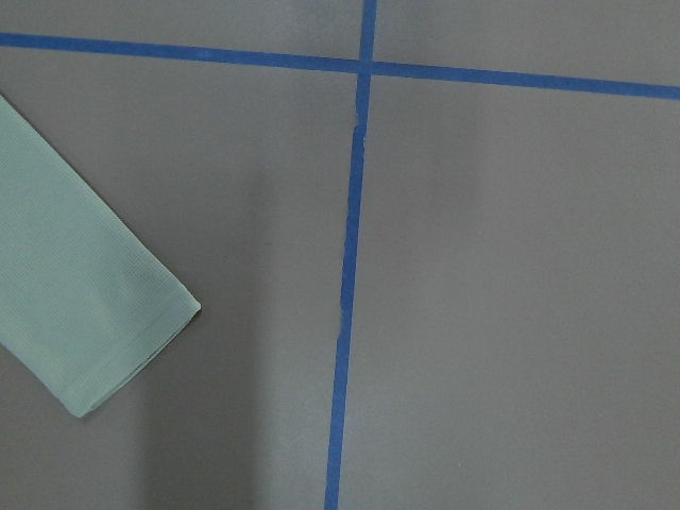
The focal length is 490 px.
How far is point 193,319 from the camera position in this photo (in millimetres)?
370

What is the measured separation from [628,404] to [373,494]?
208mm

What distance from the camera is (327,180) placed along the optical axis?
1.217 ft

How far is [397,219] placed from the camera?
1.221ft

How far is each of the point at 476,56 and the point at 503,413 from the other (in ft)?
0.894

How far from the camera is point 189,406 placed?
371mm

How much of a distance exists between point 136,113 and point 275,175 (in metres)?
0.114

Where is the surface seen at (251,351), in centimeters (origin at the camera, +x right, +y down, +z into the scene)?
(-6.8, 7.4, 37.1)

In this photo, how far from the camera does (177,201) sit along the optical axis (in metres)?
0.369

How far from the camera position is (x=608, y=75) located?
1.228 feet

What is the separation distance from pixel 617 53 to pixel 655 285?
18.0cm

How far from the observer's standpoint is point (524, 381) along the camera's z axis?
375mm

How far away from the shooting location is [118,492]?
37.0 cm

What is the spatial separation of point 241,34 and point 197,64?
0.040 metres

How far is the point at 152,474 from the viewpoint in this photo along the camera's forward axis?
1.214ft

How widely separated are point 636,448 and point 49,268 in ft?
1.535

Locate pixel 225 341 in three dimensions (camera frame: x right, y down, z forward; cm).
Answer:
(-8.7, 6.7, 37.1)

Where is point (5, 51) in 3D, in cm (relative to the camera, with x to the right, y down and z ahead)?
(-25.1, -15.1, 36.5)
